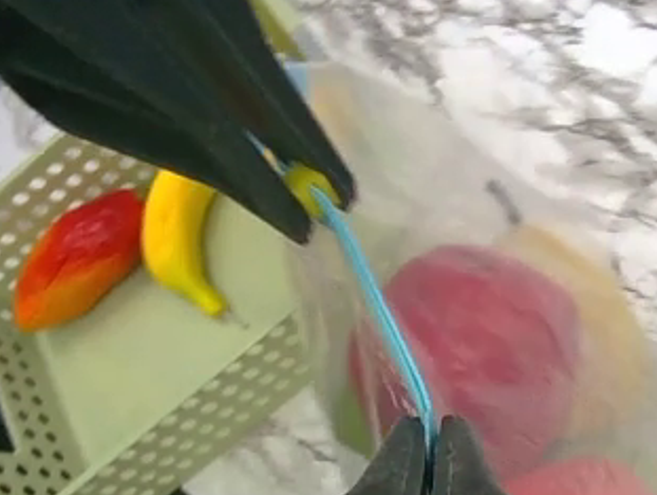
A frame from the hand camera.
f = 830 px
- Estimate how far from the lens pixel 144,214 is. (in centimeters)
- 55.0 cm
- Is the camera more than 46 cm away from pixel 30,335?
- yes
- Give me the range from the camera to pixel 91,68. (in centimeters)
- 20.2 cm
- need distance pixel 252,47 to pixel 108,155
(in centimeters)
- 39.2 cm
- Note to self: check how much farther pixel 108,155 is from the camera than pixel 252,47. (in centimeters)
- 37.3 cm
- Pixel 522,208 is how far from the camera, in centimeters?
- 46.2 cm
